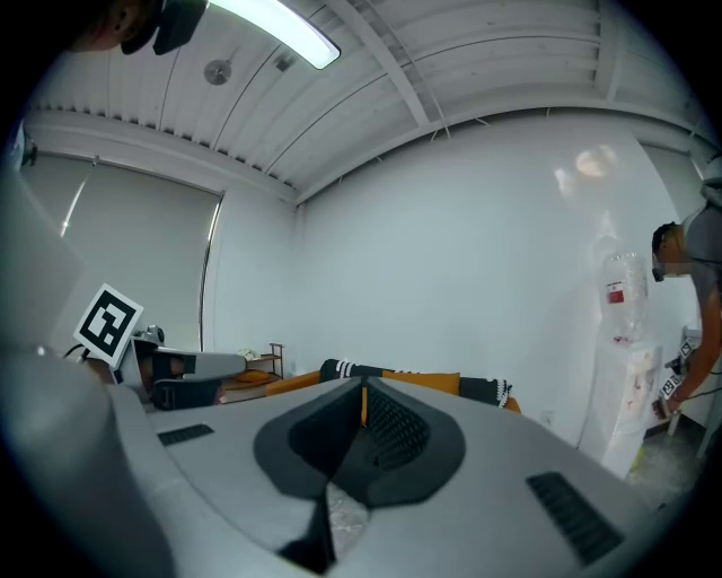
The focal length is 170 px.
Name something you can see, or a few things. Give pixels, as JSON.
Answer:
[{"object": "sofa", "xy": [434, 385]}]

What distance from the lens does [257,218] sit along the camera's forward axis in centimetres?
186.3

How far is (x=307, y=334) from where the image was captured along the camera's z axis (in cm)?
190.0

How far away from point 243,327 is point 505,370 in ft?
7.785

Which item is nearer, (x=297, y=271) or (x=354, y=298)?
(x=354, y=298)

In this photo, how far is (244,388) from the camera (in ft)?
4.244

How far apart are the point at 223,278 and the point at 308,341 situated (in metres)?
1.177

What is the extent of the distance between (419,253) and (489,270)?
1.704ft

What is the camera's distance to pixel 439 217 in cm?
120.4

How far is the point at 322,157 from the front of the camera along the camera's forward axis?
1708mm

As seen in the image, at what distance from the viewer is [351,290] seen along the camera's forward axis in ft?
5.274

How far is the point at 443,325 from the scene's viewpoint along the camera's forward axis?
1.103 meters

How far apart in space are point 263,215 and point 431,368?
249.2cm

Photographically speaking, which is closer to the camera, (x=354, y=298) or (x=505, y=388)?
(x=505, y=388)

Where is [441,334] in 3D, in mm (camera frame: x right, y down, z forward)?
(543, 306, 1103)

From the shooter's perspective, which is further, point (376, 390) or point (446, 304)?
point (446, 304)

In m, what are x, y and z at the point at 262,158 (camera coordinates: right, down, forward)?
(-1.244, -1.627, 1.604)

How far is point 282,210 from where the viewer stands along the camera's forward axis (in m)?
2.153
